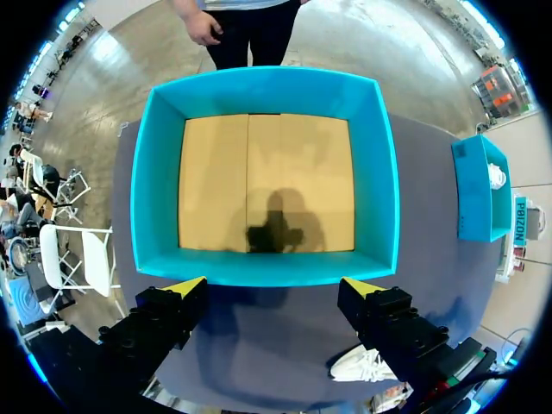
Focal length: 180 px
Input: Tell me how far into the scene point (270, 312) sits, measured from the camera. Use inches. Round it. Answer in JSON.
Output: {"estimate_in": 13}
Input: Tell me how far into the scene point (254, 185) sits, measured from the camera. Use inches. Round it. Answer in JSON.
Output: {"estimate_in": 13}
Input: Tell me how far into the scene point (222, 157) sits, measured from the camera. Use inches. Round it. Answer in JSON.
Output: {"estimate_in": 13}
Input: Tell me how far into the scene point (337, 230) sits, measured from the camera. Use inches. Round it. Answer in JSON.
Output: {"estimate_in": 13}
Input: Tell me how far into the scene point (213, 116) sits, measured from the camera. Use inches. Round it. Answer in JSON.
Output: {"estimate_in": 13}
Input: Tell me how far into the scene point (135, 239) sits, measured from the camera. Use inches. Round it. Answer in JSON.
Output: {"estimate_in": 8}
